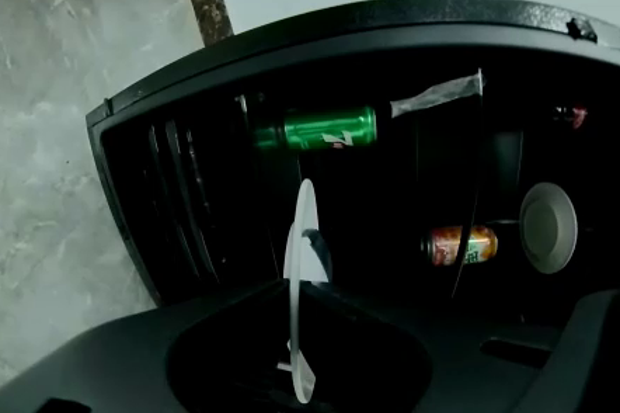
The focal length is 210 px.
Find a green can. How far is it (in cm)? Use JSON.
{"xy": [341, 128], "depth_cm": 23.6}
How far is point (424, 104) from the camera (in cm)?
14.9
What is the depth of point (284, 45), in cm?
12.1
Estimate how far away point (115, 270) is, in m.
0.27
